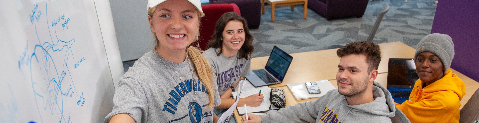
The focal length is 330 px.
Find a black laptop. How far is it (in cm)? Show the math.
Position in the image: (401, 78)
Endpoints: (399, 103), (403, 58)
Apparent span = sqrt((403 - 399)**2 + (103 - 58)**2) = 45 px
Real span ~ 22.4 cm
Distance from the camera = focal length * real span / apparent span = 330 * 22.4 / 45 = 164.3 cm
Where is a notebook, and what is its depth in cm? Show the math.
Position in the image: (304, 93)
Endpoints: (291, 92), (335, 87)
Apparent span = sqrt((335 - 291)**2 + (92 - 87)**2) = 44 px
Real span ~ 21.4 cm
Distance from the camera = focal length * real span / apparent span = 330 * 21.4 / 44 = 160.5 cm
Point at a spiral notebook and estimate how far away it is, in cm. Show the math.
Position in the image: (255, 91)
Endpoints: (231, 93), (279, 108)
Apparent span = sqrt((279 - 231)**2 + (108 - 93)**2) = 50 px
Real span ~ 23.2 cm
Distance from the camera = focal length * real span / apparent span = 330 * 23.2 / 50 = 153.1 cm
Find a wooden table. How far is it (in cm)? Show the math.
Position in the image: (328, 63)
Endpoints: (251, 69), (415, 50)
Apparent span = sqrt((415 - 251)**2 + (69 - 50)**2) = 165 px
Real span ~ 96.1 cm
Distance from the camera = focal length * real span / apparent span = 330 * 96.1 / 165 = 192.2 cm
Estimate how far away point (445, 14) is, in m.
2.022
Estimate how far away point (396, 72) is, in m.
1.628
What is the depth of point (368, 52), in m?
1.171
